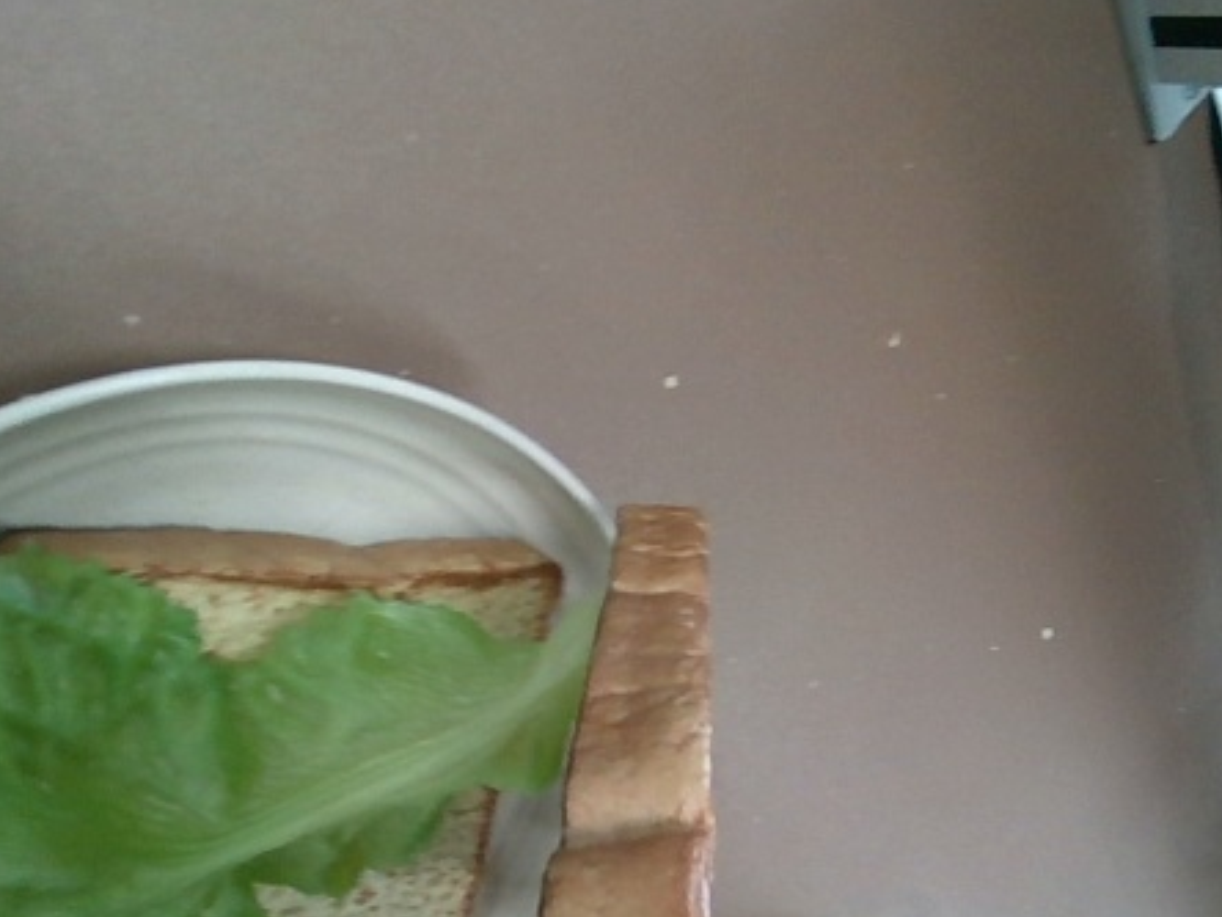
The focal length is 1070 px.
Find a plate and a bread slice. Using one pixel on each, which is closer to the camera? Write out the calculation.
Plate: at (249, 444), depth ~ 19.8 cm
Bread slice: at (628, 877), depth ~ 12.2 cm
Comparison: 12.2 < 19.8
Closer: bread slice
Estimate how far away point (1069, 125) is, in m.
0.328
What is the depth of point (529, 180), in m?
0.227
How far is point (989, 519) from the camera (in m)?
0.383
